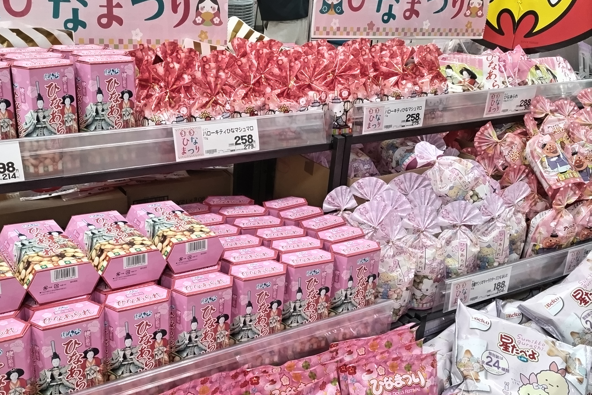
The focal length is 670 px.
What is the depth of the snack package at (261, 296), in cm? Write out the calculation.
Endpoints: (257, 262), (257, 337)
Physical size ≈ 10.7 cm
Apparent size = 337 - 262 = 75 px
Distance from the camera = focal length * physical size / apparent size = 670 * 10.7 / 75 = 95.6 cm
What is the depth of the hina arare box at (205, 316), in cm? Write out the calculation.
Endpoints: (201, 275), (201, 354)
Physical size ≈ 10.8 cm
Apparent size = 354 - 275 = 79 px
Distance from the camera = focal length * physical size / apparent size = 670 * 10.8 / 79 = 91.6 cm
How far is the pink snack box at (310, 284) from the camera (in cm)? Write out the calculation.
Endpoints: (306, 250), (306, 323)
Physical size ≈ 10.9 cm
Apparent size = 323 - 250 = 73 px
Distance from the camera = focal length * physical size / apparent size = 670 * 10.9 / 73 = 100.0 cm
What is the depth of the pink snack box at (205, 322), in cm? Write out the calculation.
Endpoints: (202, 274), (202, 354)
Physical size ≈ 10.8 cm
Apparent size = 354 - 274 = 80 px
Distance from the camera = focal length * physical size / apparent size = 670 * 10.8 / 80 = 90.5 cm
